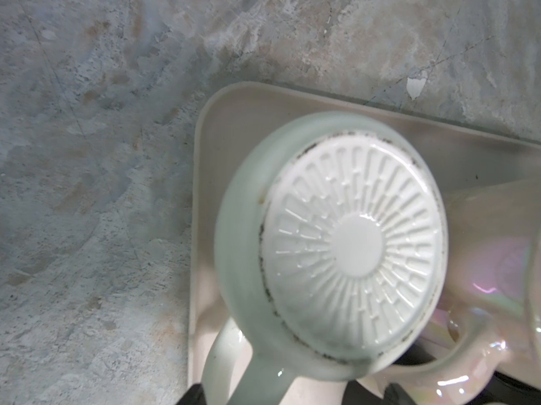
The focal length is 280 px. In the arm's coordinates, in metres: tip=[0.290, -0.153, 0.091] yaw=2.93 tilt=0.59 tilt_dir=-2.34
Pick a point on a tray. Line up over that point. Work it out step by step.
Tray: at (471, 158)
Spot straight below the gripper: (295, 393)
Offset right in the picture ~ 0.189 m
Offset up in the picture ~ 0.114 m
Picture right, in the arm's axes = (cos(yaw), sin(yaw)) = (cos(2.93), sin(2.93)) = (-0.978, 0.210)
Picture up, in the arm's axes = (-sin(yaw), cos(yaw)) = (-0.210, -0.978)
Move = offset right * picture right + offset up * picture up = 0.189 * (-0.978, 0.210) + 0.114 * (-0.210, -0.978) = (-0.209, -0.072) m
Goal = tip + move = (0.290, -0.153) + (-0.209, -0.072) = (0.081, -0.225) m
Distance to move = sqrt((-0.209)**2 + (-0.072)**2) = 0.221 m
Lined up before moving (within 0.02 m)? 0.221 >= 0.02, so no
